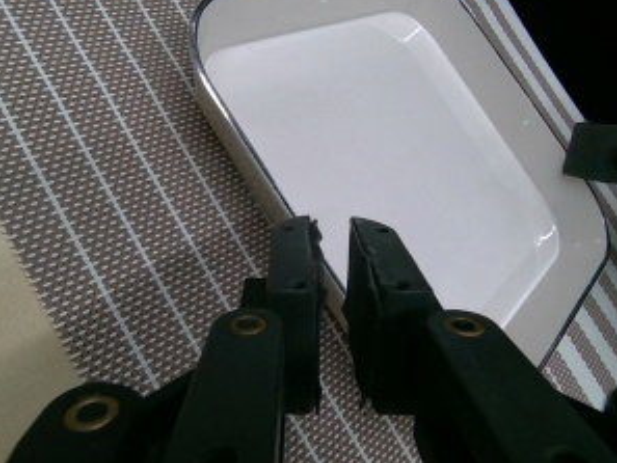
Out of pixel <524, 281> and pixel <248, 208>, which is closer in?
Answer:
pixel <248, 208>
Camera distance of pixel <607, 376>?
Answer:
19.4 centimeters
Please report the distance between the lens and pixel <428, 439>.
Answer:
7.0 centimeters
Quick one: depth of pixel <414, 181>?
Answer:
17.9 centimeters
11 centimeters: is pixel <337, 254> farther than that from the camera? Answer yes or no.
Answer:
yes
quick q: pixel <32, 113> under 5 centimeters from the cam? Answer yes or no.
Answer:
no
